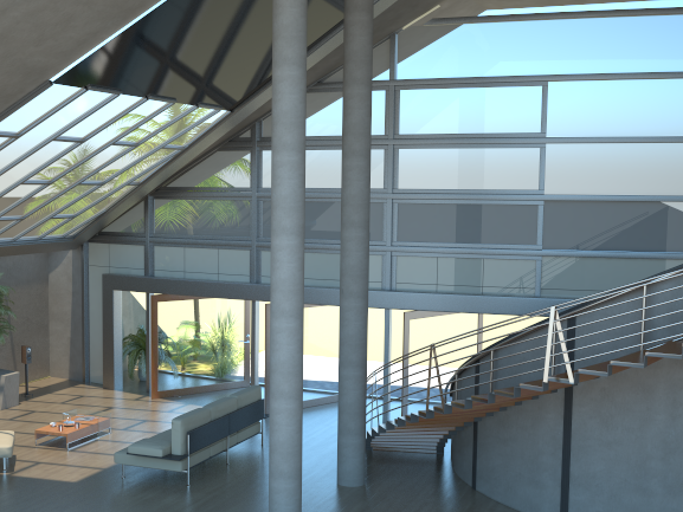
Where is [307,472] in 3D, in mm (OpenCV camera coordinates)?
(-482, 3048, 14663)

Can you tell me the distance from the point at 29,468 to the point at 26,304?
270 inches

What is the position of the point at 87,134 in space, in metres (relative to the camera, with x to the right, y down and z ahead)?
(-3.64, -1.75, 14.86)

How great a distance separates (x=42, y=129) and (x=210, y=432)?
185 inches

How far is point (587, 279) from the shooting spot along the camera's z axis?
16950 millimetres

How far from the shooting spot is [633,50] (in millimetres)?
16632

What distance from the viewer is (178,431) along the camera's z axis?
13723mm

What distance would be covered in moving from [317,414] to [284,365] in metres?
6.95

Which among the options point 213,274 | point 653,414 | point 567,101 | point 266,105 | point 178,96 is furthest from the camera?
point 213,274

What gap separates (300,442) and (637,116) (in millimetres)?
8134

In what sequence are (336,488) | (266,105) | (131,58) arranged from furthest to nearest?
(266,105) > (336,488) > (131,58)

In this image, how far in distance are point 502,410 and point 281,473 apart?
3.05 m

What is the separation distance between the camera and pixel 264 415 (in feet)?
53.4

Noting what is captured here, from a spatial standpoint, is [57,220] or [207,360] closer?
[57,220]

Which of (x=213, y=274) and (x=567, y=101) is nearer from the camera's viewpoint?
(x=567, y=101)

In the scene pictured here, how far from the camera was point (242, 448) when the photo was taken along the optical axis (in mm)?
15891

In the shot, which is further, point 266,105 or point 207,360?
point 207,360

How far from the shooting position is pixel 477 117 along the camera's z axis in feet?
56.6

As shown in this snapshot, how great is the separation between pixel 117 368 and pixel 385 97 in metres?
7.49

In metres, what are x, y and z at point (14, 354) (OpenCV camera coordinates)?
(-6.48, 1.94, 20.36)

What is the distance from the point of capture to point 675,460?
461 inches

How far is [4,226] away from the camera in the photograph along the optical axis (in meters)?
17.2

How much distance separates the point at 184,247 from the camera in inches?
768
